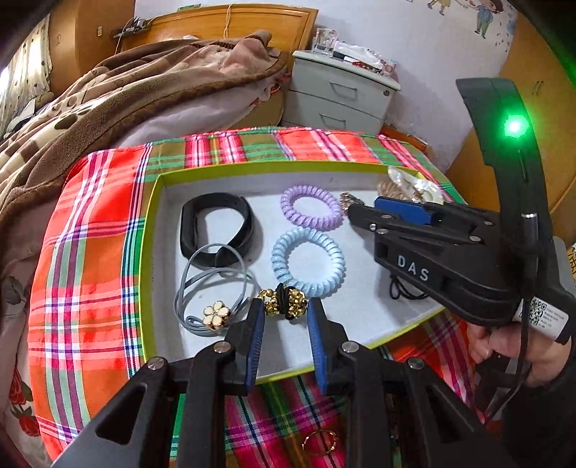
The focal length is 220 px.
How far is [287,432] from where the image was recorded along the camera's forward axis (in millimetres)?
94

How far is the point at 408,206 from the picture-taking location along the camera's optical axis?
0.521 feet

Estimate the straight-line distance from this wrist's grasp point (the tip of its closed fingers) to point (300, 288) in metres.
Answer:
0.02

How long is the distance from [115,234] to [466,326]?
327mm

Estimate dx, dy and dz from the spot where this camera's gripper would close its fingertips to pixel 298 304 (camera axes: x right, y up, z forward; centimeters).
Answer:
(0.8, 0.2, -0.6)

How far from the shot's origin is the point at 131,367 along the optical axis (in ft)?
0.32

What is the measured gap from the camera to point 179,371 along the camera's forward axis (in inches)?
2.61

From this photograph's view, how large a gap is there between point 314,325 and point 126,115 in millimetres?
451

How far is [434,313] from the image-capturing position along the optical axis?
11.7 centimetres

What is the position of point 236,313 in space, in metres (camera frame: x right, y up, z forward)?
(-0.029, -0.039, 0.126)

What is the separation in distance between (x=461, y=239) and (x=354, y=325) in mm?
87

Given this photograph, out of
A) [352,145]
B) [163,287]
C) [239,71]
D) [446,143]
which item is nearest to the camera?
[163,287]

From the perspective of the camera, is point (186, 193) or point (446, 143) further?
point (446, 143)

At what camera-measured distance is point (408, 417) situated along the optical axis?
46 mm

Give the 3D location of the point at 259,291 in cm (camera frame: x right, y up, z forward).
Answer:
(-1.6, -2.8, 14.0)

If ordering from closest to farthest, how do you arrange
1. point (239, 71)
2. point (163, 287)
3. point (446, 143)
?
point (163, 287) → point (239, 71) → point (446, 143)

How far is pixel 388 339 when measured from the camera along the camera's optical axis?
0.342ft

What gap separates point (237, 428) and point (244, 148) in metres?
0.25

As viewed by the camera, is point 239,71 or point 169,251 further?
point 239,71

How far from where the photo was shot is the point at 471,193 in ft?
2.68

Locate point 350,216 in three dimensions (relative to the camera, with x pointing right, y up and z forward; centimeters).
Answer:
(5.4, 2.5, 17.6)

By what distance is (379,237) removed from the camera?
11.0cm

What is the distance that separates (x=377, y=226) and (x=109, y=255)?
19.6cm

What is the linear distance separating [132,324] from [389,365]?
0.474ft

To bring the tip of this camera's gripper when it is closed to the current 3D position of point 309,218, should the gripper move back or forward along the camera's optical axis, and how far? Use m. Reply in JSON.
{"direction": "forward", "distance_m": 0.044}

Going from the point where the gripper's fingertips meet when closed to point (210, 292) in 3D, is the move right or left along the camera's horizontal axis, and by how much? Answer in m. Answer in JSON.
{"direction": "left", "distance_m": 0.048}

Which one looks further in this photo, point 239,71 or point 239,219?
point 239,71
